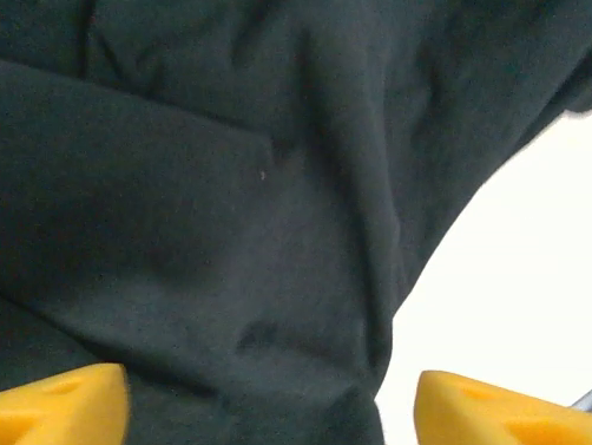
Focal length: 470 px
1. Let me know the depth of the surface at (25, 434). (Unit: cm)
Looks like 6.4 cm.
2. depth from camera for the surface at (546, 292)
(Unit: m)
Roughly 0.294 m.
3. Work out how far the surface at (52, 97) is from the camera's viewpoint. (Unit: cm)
It's 15.4 cm away.
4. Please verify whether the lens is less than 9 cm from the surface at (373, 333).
no
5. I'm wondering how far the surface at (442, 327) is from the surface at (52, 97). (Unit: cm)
They're about 22.2 cm apart.
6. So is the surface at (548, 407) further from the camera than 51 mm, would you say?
yes
